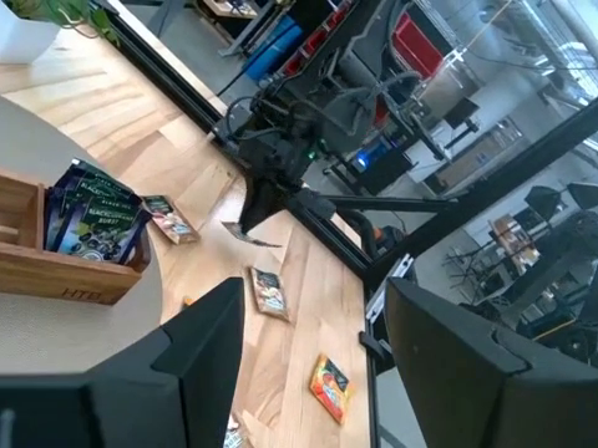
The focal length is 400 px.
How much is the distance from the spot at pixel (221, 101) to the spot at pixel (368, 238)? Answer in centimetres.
151.6 cm

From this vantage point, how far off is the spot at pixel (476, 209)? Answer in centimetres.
72.8 cm

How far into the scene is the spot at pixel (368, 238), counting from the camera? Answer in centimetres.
224.2 cm

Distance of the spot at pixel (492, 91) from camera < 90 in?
no

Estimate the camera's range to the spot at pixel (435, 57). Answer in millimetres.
3937 mm

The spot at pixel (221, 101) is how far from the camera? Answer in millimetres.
871 mm

